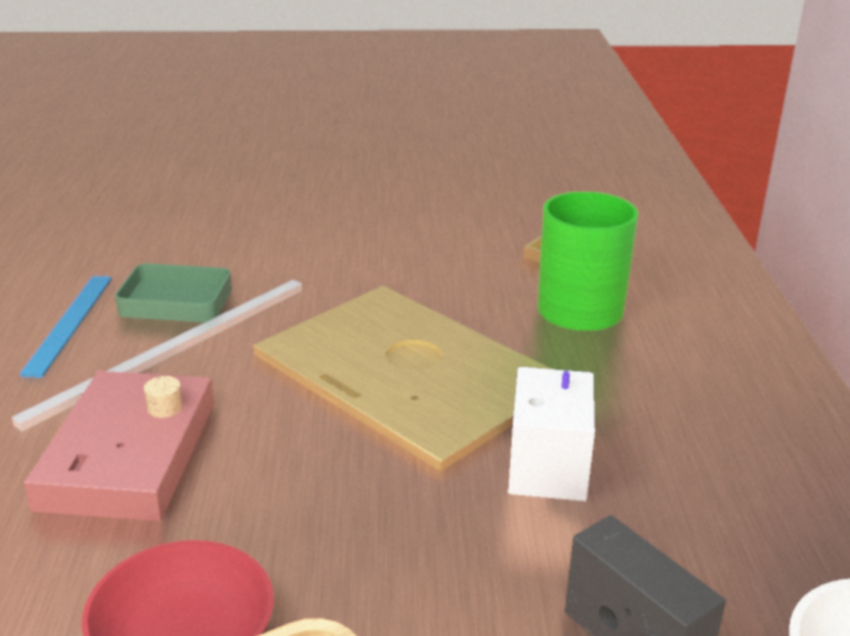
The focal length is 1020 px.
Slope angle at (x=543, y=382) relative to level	0°
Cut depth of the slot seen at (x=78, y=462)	0.6cm
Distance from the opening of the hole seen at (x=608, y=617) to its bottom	0.8cm
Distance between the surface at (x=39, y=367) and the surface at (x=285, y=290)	21.0cm
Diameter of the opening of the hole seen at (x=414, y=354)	4.3cm
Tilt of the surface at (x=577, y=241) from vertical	0°
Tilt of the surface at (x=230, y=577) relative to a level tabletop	44°
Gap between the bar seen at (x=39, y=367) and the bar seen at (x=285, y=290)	3.8cm
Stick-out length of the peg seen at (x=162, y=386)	1.7cm
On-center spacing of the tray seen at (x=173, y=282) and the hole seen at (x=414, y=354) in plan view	22.5cm
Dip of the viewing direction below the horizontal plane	30°
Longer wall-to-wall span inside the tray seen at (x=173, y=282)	8.2cm
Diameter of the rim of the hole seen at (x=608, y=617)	1.4cm
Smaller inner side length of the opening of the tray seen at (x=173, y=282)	6.1cm
